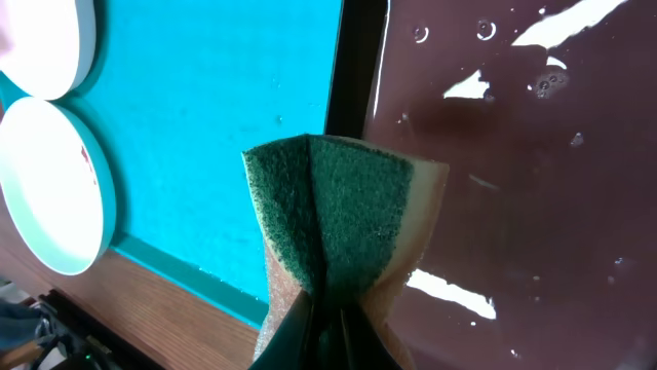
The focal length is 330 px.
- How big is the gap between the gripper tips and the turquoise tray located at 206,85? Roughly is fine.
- 0.20 m.
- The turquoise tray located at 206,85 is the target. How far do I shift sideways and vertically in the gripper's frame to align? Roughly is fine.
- 0.09 m left; 0.04 m up.
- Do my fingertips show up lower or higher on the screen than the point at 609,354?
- Higher.
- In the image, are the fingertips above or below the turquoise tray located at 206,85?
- Below.
